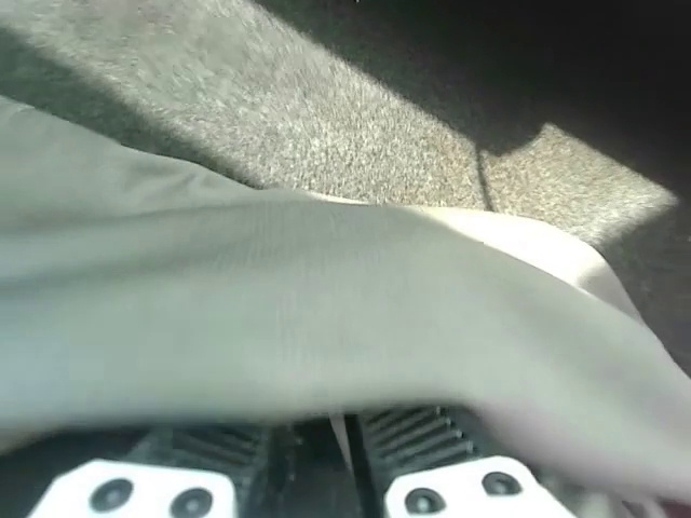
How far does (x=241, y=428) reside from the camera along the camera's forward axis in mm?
102

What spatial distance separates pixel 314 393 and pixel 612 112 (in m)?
0.167

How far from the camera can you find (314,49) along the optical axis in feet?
0.653

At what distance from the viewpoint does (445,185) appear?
19.4 cm

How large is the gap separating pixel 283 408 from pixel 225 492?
0.034 m

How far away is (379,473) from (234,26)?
7.07 inches

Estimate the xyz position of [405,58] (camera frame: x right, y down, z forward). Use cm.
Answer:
(2.6, -7.8, 19.9)

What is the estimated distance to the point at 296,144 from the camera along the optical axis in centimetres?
19.5

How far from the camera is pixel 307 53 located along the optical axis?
0.653 feet

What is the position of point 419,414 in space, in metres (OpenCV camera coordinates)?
(0.017, 0.035, 0.105)

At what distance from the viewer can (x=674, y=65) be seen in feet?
0.652

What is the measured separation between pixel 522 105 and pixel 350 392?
0.142m

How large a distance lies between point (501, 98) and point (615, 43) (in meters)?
0.052

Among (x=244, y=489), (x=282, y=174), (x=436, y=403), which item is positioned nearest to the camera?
(x=244, y=489)

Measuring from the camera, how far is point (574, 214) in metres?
0.194

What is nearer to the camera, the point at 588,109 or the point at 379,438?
the point at 379,438

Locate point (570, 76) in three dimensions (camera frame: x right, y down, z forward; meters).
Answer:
(0.093, -0.071, 0.198)

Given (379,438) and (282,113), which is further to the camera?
(282,113)

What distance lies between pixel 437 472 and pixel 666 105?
0.618 feet

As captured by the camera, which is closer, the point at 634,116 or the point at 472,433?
the point at 472,433

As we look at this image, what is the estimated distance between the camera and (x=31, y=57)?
19.9 cm

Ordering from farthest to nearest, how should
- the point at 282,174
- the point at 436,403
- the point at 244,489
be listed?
1. the point at 282,174
2. the point at 436,403
3. the point at 244,489

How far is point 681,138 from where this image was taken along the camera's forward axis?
0.197 m
